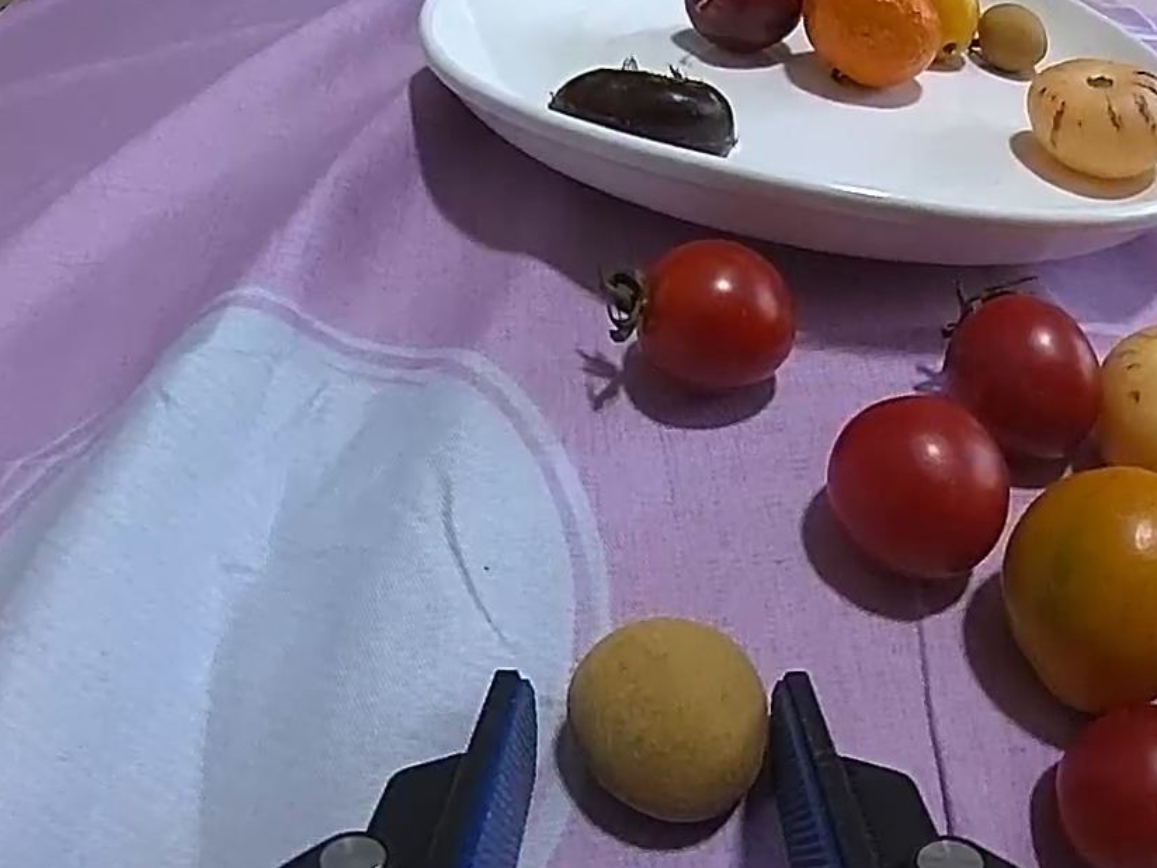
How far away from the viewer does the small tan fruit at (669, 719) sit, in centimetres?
11.0 cm
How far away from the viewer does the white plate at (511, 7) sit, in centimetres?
26.3 cm
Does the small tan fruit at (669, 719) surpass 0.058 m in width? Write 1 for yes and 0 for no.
0
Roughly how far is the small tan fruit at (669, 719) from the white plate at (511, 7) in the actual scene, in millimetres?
251 mm
